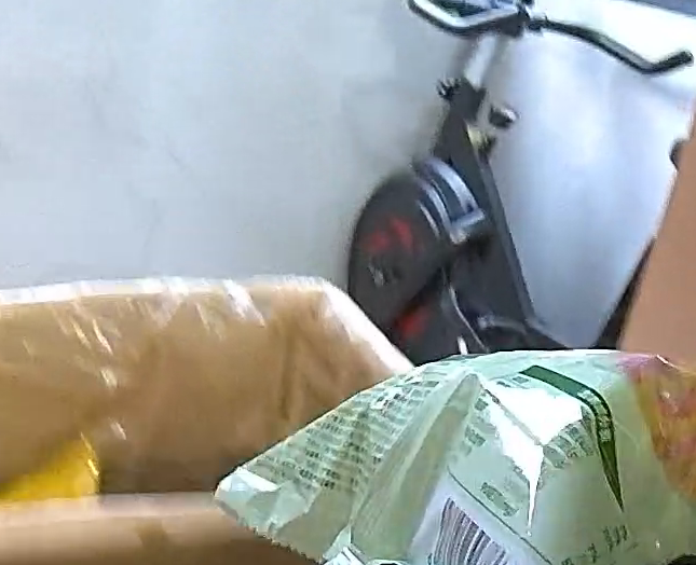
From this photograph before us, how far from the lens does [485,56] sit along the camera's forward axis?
1.481m

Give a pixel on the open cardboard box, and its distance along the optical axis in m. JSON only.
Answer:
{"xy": [9, 484], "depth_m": 0.433}

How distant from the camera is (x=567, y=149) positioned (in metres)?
1.648

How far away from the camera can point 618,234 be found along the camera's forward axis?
150.1 cm

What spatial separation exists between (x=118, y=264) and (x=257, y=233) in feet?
1.082

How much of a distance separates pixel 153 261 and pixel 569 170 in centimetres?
92.5

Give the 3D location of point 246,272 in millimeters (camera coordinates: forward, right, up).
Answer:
(1890, -240, 27)

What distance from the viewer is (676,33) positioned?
54.04 inches

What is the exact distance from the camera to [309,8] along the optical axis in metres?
1.712

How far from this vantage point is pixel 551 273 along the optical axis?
5.481 ft

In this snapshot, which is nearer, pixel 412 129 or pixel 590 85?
pixel 590 85

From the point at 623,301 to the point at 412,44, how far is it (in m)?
0.944

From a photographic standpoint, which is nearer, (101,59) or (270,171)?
(101,59)

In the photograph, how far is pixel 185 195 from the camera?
1.759 meters

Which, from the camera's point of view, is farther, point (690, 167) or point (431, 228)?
point (431, 228)

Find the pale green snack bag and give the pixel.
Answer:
(548,517)

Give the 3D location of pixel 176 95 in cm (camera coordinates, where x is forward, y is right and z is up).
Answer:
(167.2, -37.7, 40.0)

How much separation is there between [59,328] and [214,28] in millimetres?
1346

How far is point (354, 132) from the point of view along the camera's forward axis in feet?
6.113
